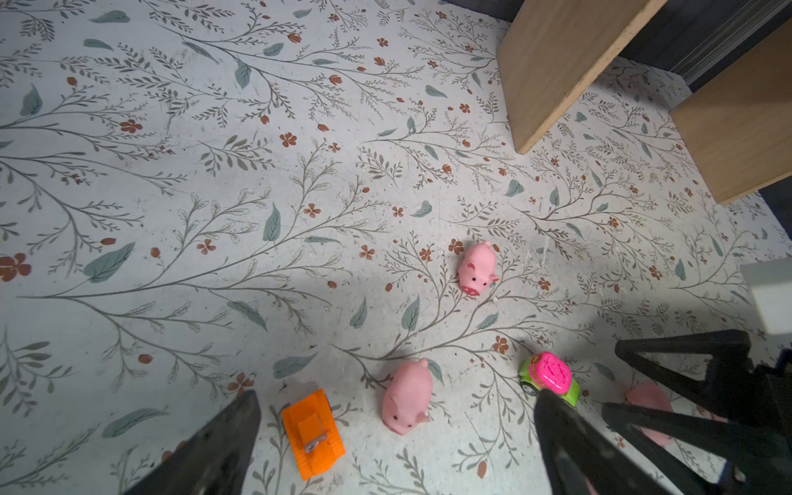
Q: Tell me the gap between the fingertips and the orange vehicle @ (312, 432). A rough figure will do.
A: I estimate 4 inches.
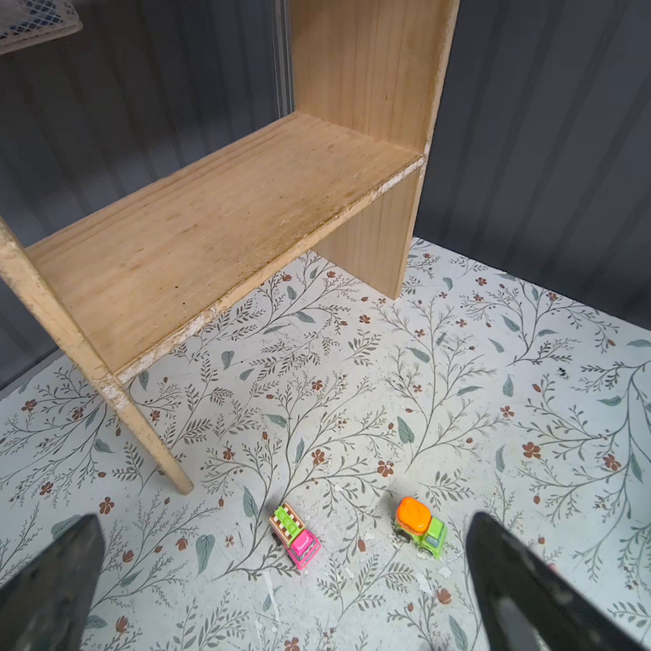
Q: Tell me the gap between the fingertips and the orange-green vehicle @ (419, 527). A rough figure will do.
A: I estimate 12 inches.
